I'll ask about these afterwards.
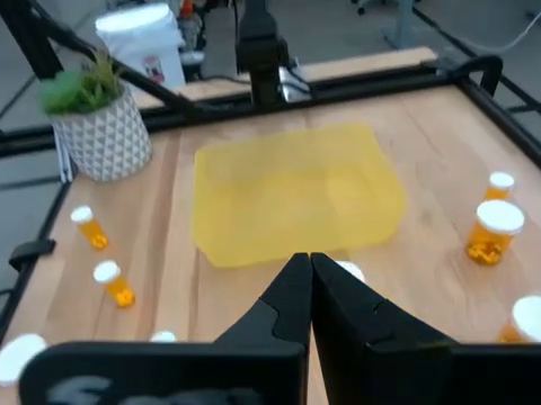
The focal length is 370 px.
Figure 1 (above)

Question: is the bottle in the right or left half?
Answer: Right

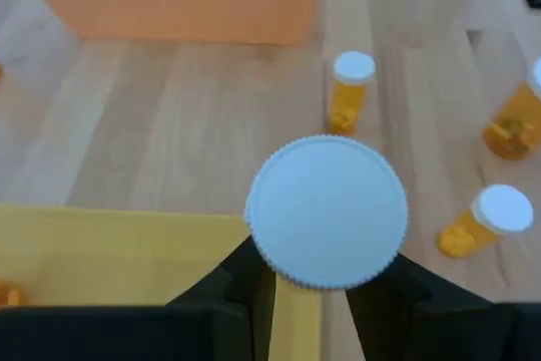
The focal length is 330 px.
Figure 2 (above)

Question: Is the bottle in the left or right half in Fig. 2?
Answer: Right

